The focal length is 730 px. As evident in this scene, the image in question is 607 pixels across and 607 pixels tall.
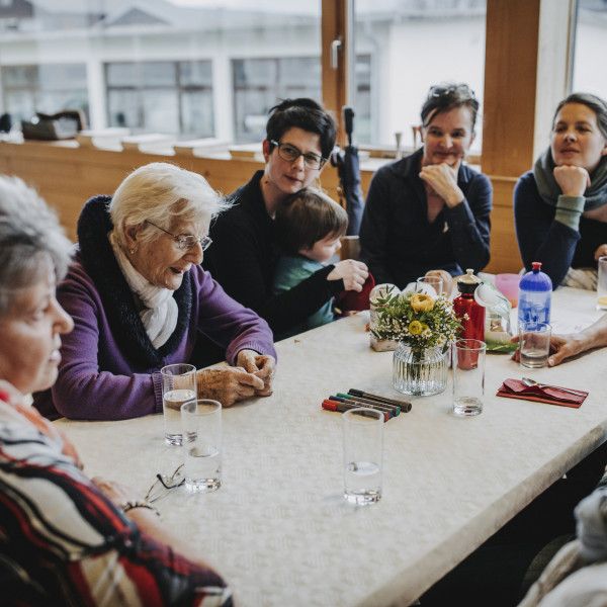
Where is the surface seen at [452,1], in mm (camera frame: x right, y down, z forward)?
(759, -1536, 3688)

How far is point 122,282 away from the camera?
1729 mm

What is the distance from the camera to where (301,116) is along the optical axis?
2.50 meters

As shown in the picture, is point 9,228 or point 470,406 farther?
point 470,406

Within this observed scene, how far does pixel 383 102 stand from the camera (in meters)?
4.15

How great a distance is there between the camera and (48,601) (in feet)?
2.60

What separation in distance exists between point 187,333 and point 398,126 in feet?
8.50

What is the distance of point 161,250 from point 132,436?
0.46m

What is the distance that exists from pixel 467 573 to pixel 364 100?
3.30 m

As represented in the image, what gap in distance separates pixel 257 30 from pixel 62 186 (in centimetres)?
195

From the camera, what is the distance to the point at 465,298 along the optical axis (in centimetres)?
184

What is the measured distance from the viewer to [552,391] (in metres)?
1.66

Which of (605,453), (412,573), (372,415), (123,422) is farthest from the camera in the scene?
(605,453)

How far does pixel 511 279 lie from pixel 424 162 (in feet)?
2.24

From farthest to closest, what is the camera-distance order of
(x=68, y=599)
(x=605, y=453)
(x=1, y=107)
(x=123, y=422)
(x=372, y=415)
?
(x=1, y=107), (x=605, y=453), (x=123, y=422), (x=372, y=415), (x=68, y=599)

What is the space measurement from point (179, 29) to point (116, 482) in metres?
4.71

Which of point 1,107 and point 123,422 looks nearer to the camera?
point 123,422

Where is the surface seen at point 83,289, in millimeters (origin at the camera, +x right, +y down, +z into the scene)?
(-504, -31, 1660)

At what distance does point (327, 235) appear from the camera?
2393 mm

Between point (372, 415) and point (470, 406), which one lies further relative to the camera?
point (470, 406)

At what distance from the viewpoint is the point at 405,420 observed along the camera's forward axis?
1.54m

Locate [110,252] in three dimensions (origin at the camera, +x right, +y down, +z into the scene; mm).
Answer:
(-459, -122, 1728)

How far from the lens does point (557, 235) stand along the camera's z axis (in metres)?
2.55
